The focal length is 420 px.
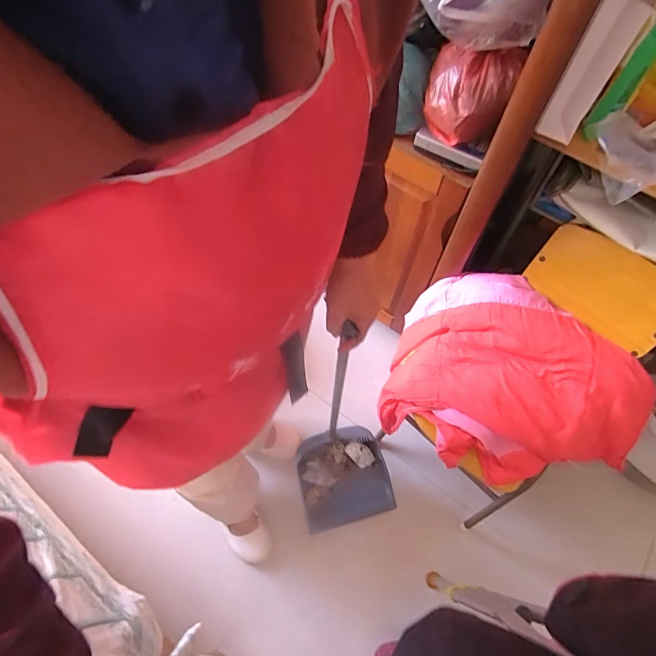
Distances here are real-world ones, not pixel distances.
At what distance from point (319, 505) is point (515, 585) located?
0.547 meters

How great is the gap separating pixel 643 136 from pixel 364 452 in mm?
880

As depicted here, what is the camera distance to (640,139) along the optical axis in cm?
71.6

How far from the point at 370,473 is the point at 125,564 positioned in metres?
0.649

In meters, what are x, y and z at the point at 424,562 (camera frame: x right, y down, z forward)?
(0.260, 0.631, 1.079)

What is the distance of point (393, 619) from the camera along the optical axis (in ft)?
3.302

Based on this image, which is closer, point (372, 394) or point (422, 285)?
point (422, 285)

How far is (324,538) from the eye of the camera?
1173 mm

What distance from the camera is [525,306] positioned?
3.005 ft

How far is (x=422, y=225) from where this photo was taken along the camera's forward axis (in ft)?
3.353

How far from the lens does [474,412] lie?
0.905 meters

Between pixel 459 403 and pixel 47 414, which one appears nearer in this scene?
pixel 47 414

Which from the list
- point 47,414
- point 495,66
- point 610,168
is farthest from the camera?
point 495,66

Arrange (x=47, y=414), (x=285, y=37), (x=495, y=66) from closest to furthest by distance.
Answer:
(x=285, y=37)
(x=47, y=414)
(x=495, y=66)

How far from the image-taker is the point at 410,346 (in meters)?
1.111

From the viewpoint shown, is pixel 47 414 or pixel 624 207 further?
pixel 624 207

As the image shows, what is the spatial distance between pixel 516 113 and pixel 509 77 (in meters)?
0.106

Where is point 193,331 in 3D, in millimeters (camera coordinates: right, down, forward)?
(-69, 2, 217)

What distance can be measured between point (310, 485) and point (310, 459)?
0.230ft

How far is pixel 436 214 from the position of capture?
3.204 ft

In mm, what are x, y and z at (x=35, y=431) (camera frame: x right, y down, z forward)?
(-257, 92, 368)

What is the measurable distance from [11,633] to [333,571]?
1.008m

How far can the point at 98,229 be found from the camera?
0.152 m
